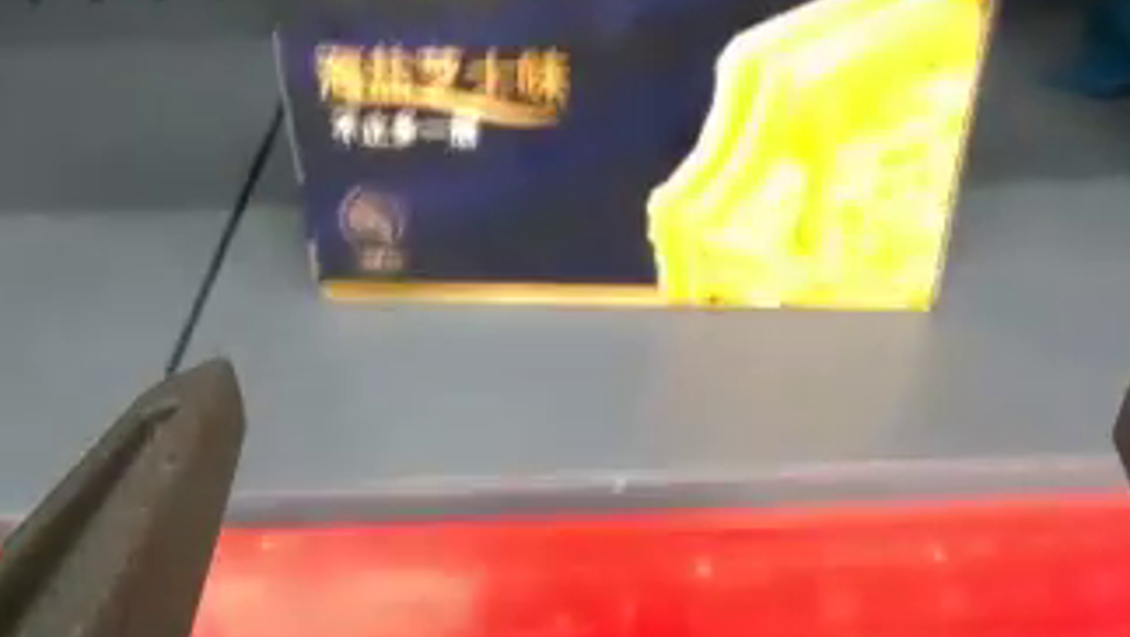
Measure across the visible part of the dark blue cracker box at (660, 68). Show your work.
Real span ~ 17.1 cm
Edge pixels: (280, 80), (983, 58)
Apparent span = sqrt((983 - 280)**2 + (80 - 58)**2) = 703 px
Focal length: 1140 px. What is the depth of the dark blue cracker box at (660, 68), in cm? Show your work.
Depth = focal length * real span / apparent span = 1140 * 17.1 / 703 = 27.7 cm
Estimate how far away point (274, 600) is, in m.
0.26
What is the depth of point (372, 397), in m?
0.28
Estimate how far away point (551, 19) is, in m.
0.27
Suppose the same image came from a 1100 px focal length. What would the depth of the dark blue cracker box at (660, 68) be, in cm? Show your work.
Depth = focal length * real span / apparent span = 1100 * 17.1 / 703 = 26.8 cm
